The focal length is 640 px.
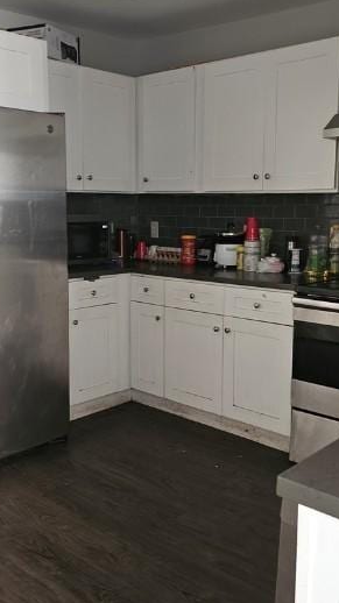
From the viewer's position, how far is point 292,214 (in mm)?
3938

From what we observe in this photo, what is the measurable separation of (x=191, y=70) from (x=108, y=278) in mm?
1414

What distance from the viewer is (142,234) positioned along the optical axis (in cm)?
493

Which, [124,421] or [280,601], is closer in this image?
[280,601]

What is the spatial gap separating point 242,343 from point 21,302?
122 centimetres

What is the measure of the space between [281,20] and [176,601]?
339cm

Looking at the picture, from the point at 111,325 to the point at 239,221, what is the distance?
1097mm

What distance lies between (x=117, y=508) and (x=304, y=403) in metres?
1.07

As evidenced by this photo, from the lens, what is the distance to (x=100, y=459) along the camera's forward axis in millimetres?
3392

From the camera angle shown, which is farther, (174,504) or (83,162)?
(83,162)

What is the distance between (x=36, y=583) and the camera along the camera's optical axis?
231 centimetres

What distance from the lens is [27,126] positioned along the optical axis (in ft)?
10.6

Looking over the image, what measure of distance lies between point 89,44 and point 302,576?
4.24 meters

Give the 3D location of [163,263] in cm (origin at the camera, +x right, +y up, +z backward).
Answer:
(-4, 26, -442)

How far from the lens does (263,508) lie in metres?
2.86

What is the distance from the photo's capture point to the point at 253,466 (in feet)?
10.9

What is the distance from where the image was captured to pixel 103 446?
3569 millimetres

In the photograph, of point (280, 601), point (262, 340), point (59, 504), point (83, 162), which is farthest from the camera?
point (83, 162)

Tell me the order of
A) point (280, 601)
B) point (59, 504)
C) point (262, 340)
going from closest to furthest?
point (280, 601)
point (59, 504)
point (262, 340)

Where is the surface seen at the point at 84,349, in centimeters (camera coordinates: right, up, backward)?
(-52, -29, -391)

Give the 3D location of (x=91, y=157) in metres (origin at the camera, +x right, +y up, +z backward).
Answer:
(-0.50, 0.93, -4.13)

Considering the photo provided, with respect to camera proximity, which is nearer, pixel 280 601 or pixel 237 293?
pixel 280 601

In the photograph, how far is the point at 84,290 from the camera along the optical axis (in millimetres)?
3859
